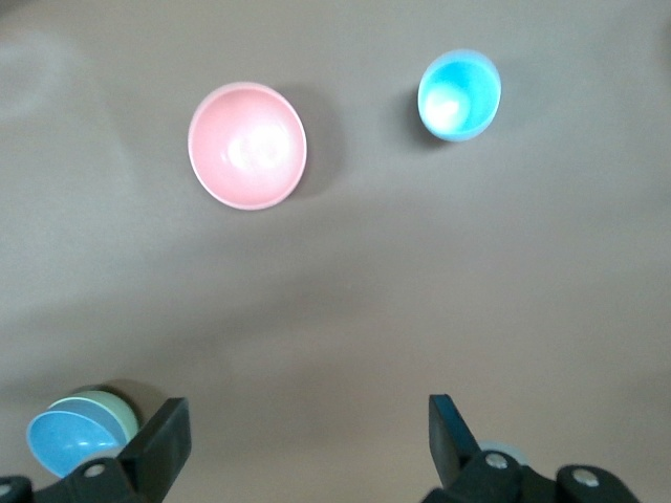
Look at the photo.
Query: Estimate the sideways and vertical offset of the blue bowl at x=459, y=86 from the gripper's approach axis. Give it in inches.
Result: It's 5.8 inches to the right and 8.3 inches up.
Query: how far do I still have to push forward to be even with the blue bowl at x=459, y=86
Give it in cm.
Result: It's 30.7 centimetres.
